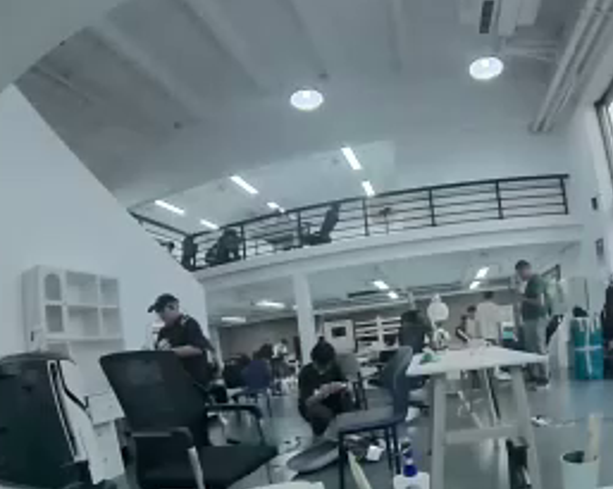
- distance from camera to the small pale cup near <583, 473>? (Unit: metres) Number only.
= 0.442
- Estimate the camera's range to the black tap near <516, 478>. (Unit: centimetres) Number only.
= 50.2
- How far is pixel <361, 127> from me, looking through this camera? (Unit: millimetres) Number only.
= 6746
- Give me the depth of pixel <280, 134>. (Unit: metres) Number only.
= 7.038
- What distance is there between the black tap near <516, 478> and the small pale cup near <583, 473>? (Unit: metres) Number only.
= 0.138
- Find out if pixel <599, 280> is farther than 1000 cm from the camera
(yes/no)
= No.
